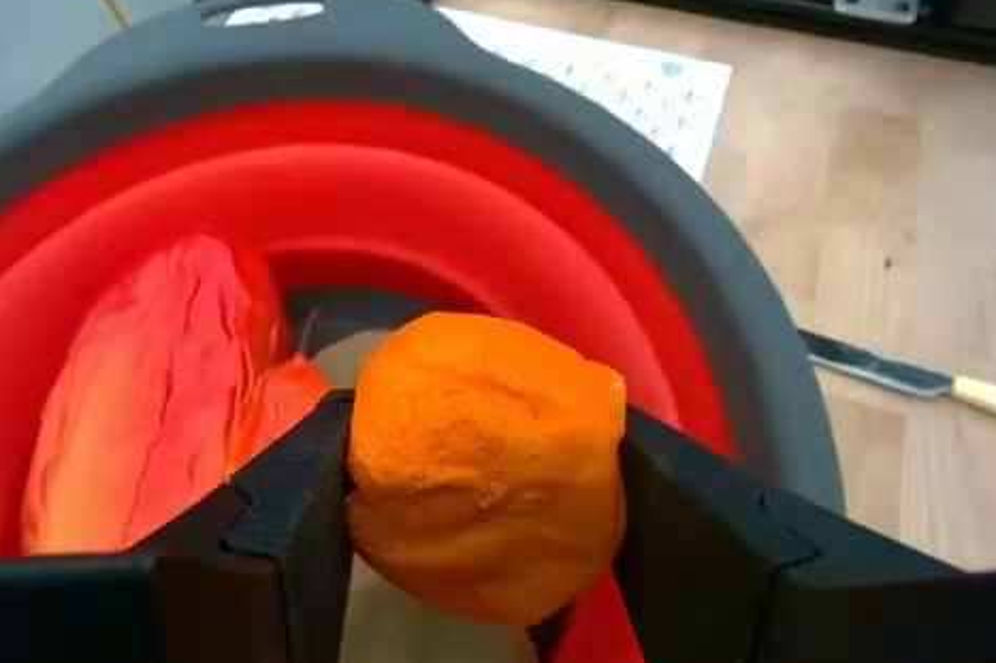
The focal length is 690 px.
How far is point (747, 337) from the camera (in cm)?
12.0
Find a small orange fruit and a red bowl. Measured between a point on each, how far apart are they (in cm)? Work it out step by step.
Small orange fruit: pixel (485, 465), depth ≈ 8.5 cm
Red bowl: pixel (619, 188), depth ≈ 14.8 cm
Offset across the image ≈ 5.7 cm
Depth offset = 14.8 - 8.5 = 6.3 cm
Total distance = sqrt(offset across the image^2 + depth offset^2) = sqrt(5.7^2 + 6.3^2) = 8.5 cm
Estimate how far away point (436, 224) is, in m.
0.19
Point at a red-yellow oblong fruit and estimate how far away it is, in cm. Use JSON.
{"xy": [152, 421], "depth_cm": 14.5}
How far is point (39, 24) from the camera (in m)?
2.11
